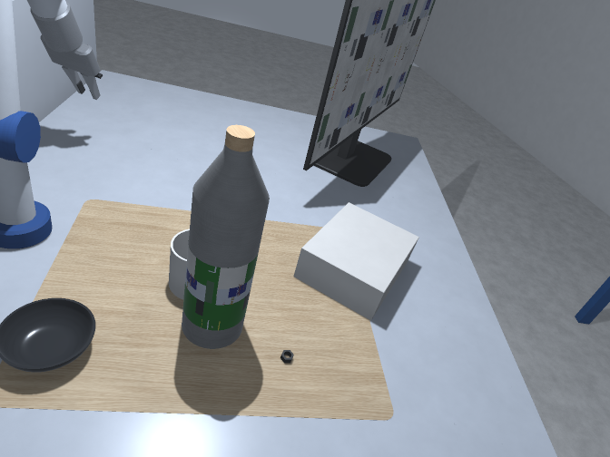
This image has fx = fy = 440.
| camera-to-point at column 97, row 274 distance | 67.4 cm |
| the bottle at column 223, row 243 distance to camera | 50.0 cm |
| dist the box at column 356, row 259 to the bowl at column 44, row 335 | 45.9 cm |
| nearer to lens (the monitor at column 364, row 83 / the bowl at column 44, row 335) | The bowl |
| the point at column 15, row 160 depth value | 60.5 cm |
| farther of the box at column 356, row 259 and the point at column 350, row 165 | The point at column 350, row 165 |
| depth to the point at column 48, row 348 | 55.7 cm |
